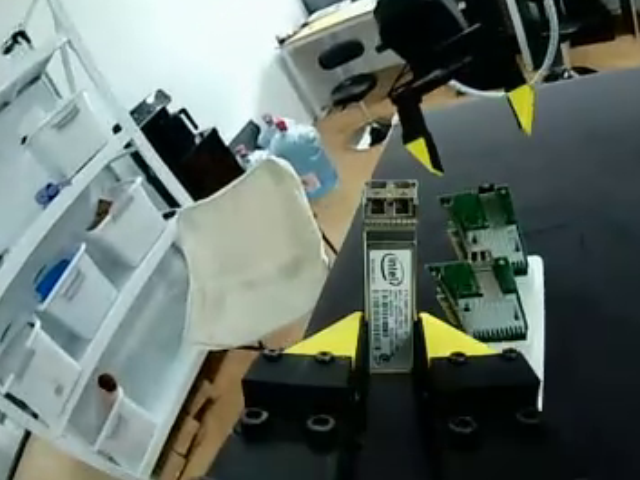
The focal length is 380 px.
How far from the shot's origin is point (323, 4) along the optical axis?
2851 millimetres

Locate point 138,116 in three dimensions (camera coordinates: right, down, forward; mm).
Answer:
(-916, -553, 1661)

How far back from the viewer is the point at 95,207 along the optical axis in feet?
5.31

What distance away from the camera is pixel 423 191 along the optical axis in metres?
0.58

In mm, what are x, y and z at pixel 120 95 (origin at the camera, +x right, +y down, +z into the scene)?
(-1124, -718, 1775)

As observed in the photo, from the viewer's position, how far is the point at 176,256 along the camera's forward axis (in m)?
2.03

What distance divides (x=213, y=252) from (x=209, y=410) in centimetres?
71.9

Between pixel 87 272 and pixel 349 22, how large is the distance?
2.19 m

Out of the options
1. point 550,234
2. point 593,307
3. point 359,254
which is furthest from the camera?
point 359,254

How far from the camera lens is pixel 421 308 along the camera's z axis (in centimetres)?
44.0

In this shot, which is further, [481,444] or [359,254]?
[359,254]

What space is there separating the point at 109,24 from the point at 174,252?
1326 millimetres

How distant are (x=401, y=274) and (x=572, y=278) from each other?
1.128 ft

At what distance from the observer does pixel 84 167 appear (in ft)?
3.95

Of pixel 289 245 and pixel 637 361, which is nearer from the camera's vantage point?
pixel 637 361

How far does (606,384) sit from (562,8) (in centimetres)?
228.9

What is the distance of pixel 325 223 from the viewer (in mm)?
2050

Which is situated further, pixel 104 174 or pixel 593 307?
pixel 104 174

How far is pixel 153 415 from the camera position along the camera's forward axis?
1415 mm

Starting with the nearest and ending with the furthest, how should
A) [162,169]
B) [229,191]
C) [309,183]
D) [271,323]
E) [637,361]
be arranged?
[637,361] → [271,323] → [229,191] → [162,169] → [309,183]

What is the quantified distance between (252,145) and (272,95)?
0.51 meters

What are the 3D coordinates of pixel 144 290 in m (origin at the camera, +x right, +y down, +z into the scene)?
(-0.940, 0.298, 1.877)

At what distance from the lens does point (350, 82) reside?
2.26 m
